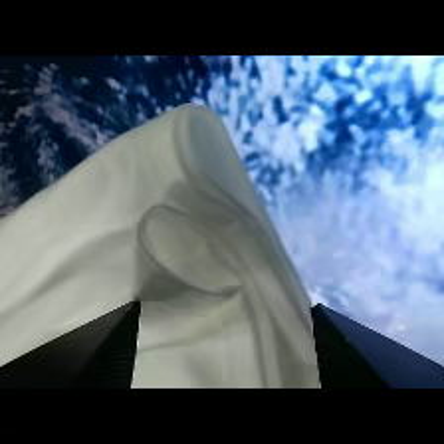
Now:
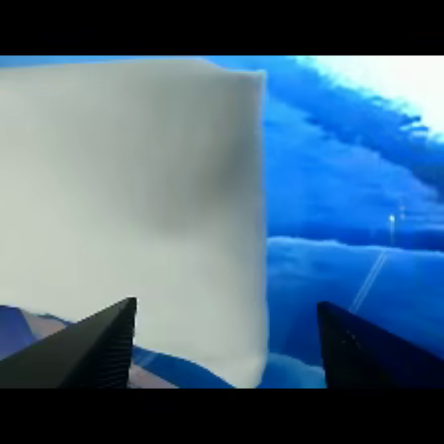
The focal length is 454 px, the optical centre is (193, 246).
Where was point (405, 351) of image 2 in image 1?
on the gripper
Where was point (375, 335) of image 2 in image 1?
on the gripper
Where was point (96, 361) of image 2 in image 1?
on the gripper
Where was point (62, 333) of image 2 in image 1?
on the gripper
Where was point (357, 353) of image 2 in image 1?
on the gripper
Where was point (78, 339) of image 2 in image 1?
on the gripper
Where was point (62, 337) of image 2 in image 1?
on the gripper
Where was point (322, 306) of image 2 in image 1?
on the gripper
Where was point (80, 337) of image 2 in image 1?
on the gripper
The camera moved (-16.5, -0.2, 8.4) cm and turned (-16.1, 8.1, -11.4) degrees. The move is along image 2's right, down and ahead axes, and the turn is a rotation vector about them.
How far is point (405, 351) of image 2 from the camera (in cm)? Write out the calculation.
In image 1: it moves with the camera, so can't triangulate
Estimated depth ≈ 11.8 cm
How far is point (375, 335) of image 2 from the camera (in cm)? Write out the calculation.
In image 1: it moves with the camera, so can't triangulate
Estimated depth ≈ 13.0 cm
